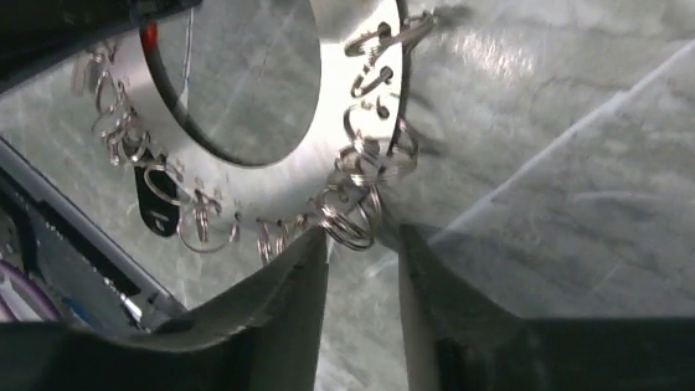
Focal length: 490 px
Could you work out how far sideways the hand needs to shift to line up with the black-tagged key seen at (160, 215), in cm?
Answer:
left: 9.9
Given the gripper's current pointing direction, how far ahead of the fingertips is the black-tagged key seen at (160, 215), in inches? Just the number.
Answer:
2.1
